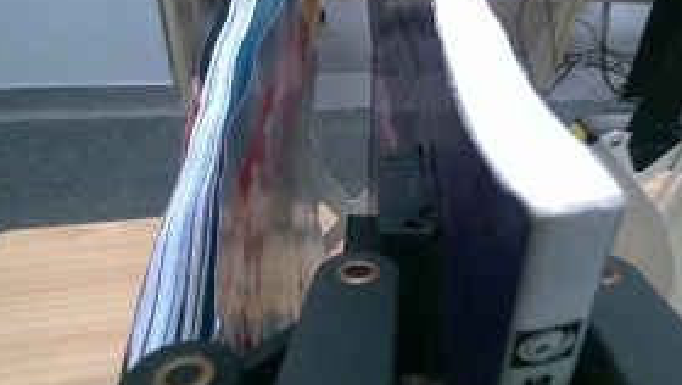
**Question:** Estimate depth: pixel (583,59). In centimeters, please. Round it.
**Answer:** 186 cm.

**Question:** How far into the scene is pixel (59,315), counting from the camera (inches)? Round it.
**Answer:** 15 in.

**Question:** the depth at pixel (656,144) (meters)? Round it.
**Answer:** 1.50 m.

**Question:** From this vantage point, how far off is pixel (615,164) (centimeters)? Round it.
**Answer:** 31 cm.

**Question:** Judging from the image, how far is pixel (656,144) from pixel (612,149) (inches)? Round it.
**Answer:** 56 in.

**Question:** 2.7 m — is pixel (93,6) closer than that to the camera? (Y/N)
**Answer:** Y.

